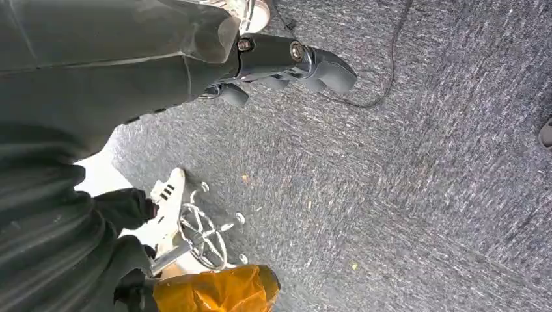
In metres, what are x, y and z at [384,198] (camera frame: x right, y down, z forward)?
(0.283, 0.105, 0.729)

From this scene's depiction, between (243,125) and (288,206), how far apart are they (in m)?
0.319

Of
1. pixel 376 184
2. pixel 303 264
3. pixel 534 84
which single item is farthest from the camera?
pixel 303 264

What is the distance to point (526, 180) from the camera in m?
0.525

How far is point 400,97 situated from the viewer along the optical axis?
2.028 feet

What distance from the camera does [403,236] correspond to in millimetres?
732

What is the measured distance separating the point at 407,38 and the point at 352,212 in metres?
0.468

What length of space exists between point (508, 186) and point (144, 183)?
1726 millimetres

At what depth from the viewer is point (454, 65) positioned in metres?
0.535

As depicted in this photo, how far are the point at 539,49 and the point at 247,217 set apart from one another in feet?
3.216

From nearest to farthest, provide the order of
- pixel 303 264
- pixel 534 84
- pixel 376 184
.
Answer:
pixel 534 84, pixel 376 184, pixel 303 264

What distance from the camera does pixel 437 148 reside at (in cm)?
60.5

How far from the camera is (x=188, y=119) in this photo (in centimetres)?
116.4

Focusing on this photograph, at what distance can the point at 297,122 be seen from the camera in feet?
2.690

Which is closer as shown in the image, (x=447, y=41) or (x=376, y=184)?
(x=447, y=41)

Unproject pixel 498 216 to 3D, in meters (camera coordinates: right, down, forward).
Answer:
(0.461, 0.121, 0.577)

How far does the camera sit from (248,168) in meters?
1.035

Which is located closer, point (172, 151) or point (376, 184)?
point (376, 184)

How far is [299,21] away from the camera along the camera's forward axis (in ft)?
2.308

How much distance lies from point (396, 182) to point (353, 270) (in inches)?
13.95

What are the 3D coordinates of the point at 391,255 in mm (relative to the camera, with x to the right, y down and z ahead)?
(322, 271, 776)

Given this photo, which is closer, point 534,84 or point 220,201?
point 534,84

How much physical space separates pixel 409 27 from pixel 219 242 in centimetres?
115.3
